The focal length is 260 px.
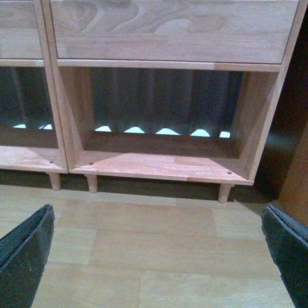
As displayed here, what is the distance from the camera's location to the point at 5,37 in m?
0.619

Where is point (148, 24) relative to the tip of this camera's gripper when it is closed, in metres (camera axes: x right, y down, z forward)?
(-0.014, -0.323, 0.488)

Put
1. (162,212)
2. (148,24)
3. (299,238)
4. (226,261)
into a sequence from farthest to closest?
(162,212) → (226,261) → (148,24) → (299,238)

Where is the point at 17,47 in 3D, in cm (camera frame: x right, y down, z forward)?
(-35.0, -27.3, 63.1)

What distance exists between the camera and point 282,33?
0.594m

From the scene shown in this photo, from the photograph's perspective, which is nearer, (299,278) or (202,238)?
(299,278)

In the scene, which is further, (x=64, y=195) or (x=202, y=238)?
(x=64, y=195)

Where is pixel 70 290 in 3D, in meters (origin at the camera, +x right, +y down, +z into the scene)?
(-0.205, 0.335, 0.606)

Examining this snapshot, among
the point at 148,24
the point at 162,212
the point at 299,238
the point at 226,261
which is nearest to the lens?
the point at 299,238

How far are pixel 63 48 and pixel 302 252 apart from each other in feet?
2.264

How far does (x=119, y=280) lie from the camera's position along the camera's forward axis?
0.638 m

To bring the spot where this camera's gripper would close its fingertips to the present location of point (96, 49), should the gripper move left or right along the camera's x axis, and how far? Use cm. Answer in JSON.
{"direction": "left", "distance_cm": 14.3}

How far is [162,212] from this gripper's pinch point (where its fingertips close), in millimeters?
764

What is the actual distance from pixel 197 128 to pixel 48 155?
585 millimetres

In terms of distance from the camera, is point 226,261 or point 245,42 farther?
point 226,261

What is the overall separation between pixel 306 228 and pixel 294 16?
0.639 meters

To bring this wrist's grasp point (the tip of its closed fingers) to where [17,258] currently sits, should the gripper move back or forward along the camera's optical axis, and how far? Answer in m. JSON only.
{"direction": "back", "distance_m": 0.029}

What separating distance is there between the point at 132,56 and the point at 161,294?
589 mm

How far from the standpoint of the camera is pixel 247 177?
86.0 cm

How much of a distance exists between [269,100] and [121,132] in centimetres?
58.7

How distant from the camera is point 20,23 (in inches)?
23.61

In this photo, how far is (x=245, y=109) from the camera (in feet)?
2.903

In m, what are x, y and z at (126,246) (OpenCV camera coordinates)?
(-0.079, 0.266, 0.730)

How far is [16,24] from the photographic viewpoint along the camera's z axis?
602mm

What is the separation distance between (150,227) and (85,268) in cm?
22.9

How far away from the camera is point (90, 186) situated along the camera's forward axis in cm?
89.4

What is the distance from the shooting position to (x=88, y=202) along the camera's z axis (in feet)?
2.817
